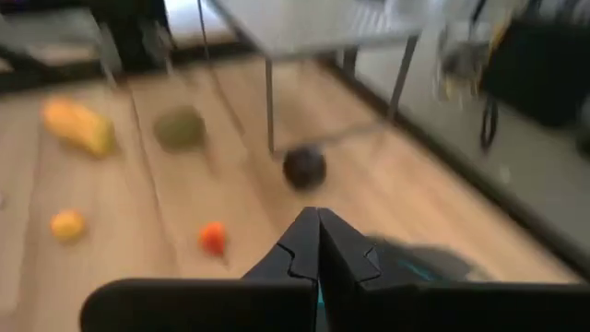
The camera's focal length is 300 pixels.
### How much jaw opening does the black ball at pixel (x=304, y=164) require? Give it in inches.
2.1 inches.

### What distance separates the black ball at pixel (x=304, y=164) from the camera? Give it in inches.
14.5 inches.

